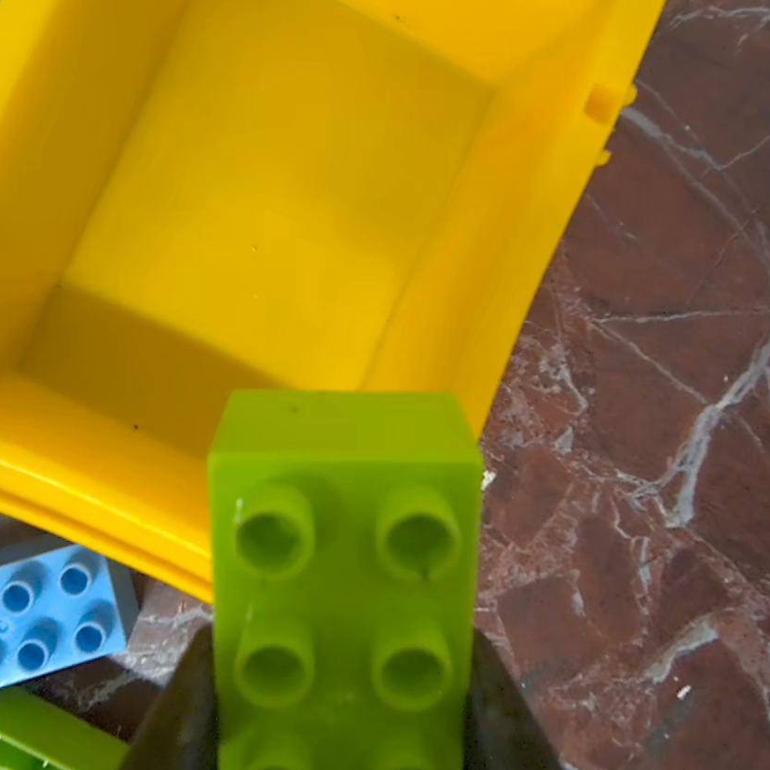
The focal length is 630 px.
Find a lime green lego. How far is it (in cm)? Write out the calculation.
Pixel: (348, 555)
Endpoints: (214, 620), (473, 620)
Apparent size = 473 - 214 = 259 px
Physical size: about 2.9 cm
Depth = focal length * physical size / apparent size = 630 * 2.9 / 259 = 7.1 cm
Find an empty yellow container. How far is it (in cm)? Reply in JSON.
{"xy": [4, 139], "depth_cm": 12.5}
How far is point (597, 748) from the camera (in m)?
0.220
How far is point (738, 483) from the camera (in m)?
0.225
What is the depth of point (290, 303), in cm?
20.4
